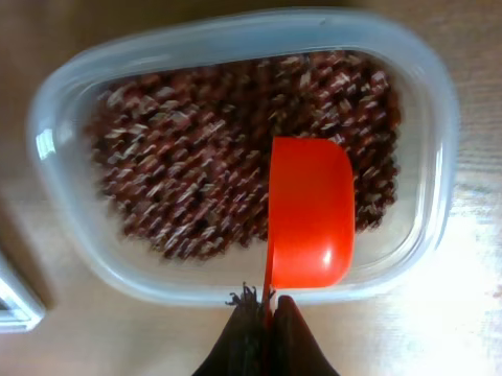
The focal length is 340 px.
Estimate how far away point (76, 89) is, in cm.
12.6
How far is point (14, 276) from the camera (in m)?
0.269
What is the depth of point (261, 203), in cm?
16.7
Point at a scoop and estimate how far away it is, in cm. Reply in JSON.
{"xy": [311, 184], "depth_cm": 11.6}
